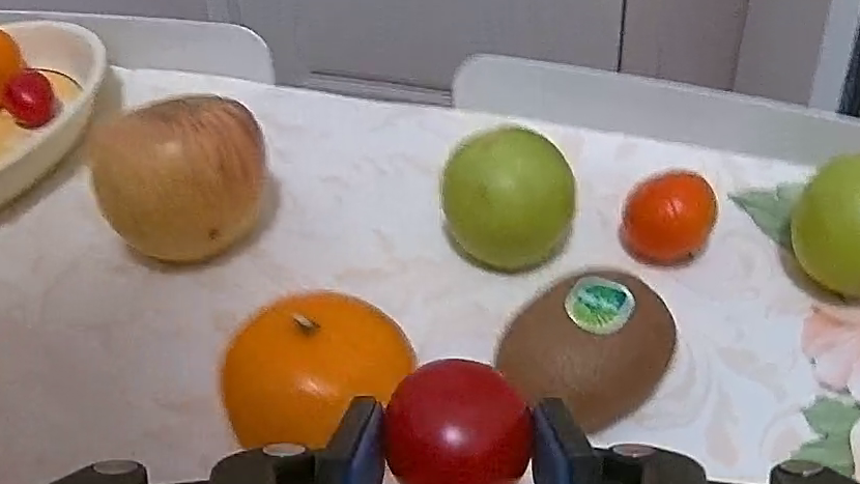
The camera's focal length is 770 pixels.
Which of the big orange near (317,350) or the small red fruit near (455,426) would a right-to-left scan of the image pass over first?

the small red fruit

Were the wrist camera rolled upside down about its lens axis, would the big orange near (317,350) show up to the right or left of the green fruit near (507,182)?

right

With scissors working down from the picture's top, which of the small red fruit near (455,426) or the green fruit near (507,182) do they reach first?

the green fruit

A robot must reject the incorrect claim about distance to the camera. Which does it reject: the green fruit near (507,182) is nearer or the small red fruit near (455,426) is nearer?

the green fruit is nearer

